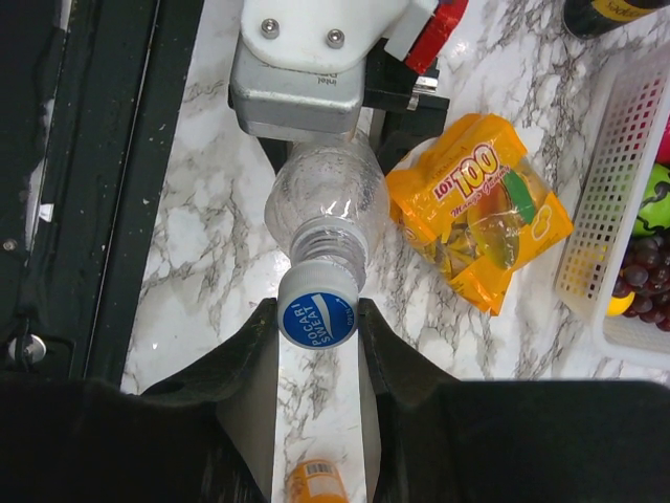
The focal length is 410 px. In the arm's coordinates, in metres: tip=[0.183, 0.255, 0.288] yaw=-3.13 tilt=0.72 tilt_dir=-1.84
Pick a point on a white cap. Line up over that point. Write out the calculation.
White cap: pixel (317, 299)
Where the gripper would land: (321, 308)
Gap right in the picture ≈ -0.004 m
Gap up in the picture ≈ 0.008 m
Picture right, in the arm's axes = (cos(yaw), sin(yaw)) = (cos(-3.13), sin(-3.13)) = (-1.000, -0.012)
Picture up, in the arm's axes = (-sin(yaw), cos(yaw)) = (0.012, -1.000)
Move = gap right × picture right + gap up × picture up = -0.004 × (-1.000, -0.012) + 0.008 × (0.012, -1.000) = (0.004, -0.008) m
Target = tip + move = (0.183, 0.255) + (0.004, -0.008) = (0.187, 0.247) m
Distance to move = √(0.004² + (-0.008)²) = 0.009 m
Lined up before the move (within 0.02 m)? 0.009 < 0.02, so yes
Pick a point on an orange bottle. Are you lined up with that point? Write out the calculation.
Orange bottle: pixel (315, 482)
Where the gripper would land: (321, 308)
Gap right in the picture ≈ 0.037 m
Gap up in the picture ≈ -0.273 m
Picture right, in the arm's axes = (cos(yaw), sin(yaw)) = (cos(-3.13), sin(-3.13)) = (-1.000, -0.012)
Picture up, in the arm's axes = (-sin(yaw), cos(yaw)) = (0.012, -1.000)
Move = gap right × picture right + gap up × picture up = 0.037 × (-1.000, -0.012) + (-0.273) × (0.012, -1.000) = (-0.040, 0.273) m
Target = tip + move = (0.183, 0.255) + (-0.040, 0.273) = (0.143, 0.528) m
Distance to move = √((-0.040)² + 0.273²) = 0.276 m
Lined up (within 0.02 m)? 0.276 ≥ 0.02, so no
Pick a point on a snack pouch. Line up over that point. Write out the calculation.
Snack pouch: pixel (473, 209)
Where the gripper would land: (321, 308)
Gap right in the picture ≈ 0.188 m
Gap up in the picture ≈ 0.016 m
Picture right, in the arm's axes = (cos(yaw), sin(yaw)) = (cos(-3.13), sin(-3.13)) = (-1.000, -0.012)
Picture up, in the arm's axes = (-sin(yaw), cos(yaw)) = (0.012, -1.000)
Move = gap right × picture right + gap up × picture up = 0.188 × (-1.000, -0.012) + 0.016 × (0.012, -1.000) = (-0.188, -0.018) m
Target = tip + move = (0.183, 0.255) + (-0.188, -0.018) = (-0.005, 0.237) m
Distance to move = √((-0.188)² + (-0.018)²) = 0.189 m
Lined up before the move (within 0.02 m)? 0.189 ≥ 0.02, so no
